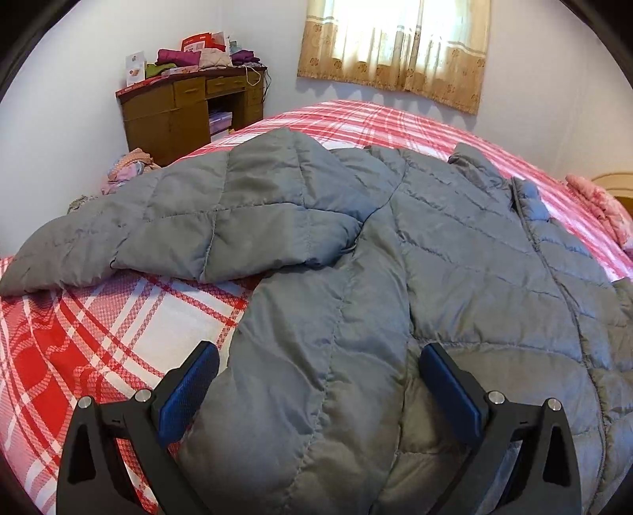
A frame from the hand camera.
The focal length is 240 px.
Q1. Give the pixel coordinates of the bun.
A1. Bun not visible.

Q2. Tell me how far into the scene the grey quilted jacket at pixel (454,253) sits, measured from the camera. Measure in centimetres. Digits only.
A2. 16.2

